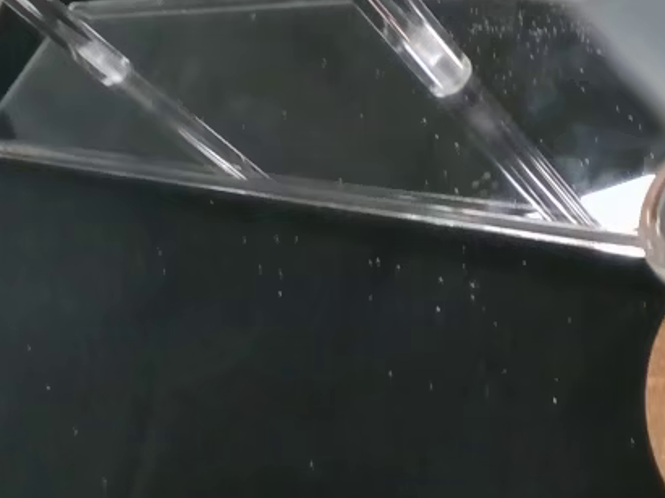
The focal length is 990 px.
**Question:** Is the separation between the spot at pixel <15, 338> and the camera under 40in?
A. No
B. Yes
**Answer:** B

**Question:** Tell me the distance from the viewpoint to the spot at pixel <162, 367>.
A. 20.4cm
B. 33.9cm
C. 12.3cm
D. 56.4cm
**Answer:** B

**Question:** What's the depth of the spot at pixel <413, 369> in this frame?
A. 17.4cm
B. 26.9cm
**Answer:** B

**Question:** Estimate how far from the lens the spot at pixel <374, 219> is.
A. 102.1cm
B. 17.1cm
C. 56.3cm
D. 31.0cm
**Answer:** D

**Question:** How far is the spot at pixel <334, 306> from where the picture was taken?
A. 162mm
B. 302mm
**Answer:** B

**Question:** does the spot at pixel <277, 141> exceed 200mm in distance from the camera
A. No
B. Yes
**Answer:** B

